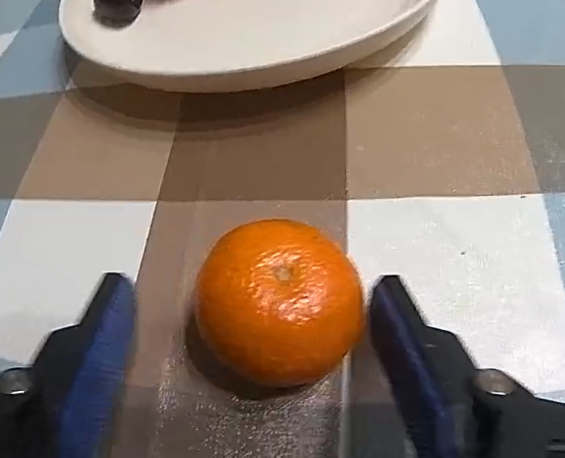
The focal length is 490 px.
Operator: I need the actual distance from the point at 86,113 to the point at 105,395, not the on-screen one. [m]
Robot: approx. 0.18 meters
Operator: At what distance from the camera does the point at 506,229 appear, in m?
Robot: approx. 0.17 meters
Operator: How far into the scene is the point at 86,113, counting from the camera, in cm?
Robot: approx. 23 centimeters
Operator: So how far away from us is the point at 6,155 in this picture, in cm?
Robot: approx. 22 centimeters
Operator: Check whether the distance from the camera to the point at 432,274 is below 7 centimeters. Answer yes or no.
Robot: no
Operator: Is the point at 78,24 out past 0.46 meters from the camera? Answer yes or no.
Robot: no
